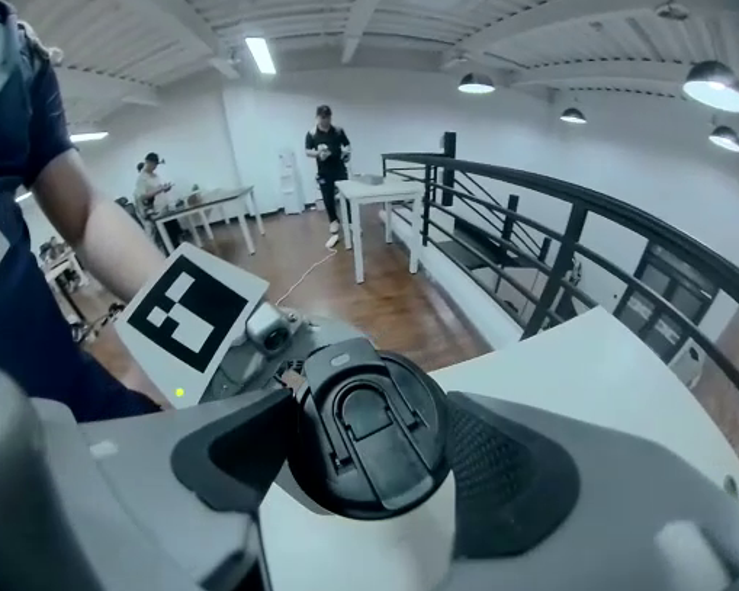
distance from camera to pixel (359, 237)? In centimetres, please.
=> About 157.2 centimetres from the camera.
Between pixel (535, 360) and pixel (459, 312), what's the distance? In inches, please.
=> Around 50.2 inches, point to point.
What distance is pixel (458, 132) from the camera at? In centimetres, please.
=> Its depth is about 332.5 centimetres.
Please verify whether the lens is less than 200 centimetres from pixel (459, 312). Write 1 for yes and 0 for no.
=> 1
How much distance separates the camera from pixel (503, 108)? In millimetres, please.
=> 3078 millimetres from the camera.
